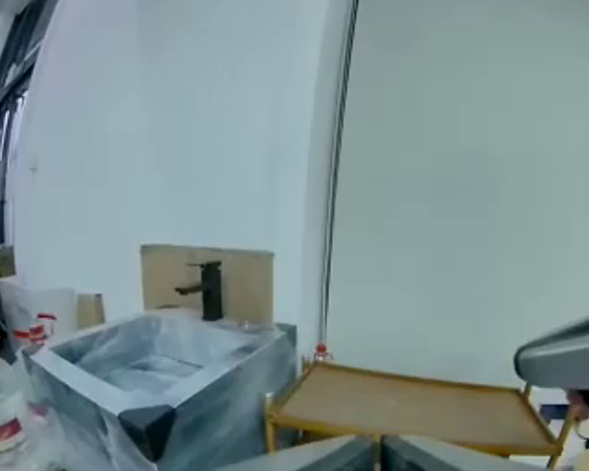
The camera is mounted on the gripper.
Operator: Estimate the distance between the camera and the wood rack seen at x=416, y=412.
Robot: 0.520 m
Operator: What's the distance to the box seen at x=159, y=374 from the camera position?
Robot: 0.732 m
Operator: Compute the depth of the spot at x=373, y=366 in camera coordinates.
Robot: 0.870 m
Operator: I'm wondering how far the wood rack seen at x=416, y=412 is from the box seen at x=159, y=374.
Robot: 0.708 m
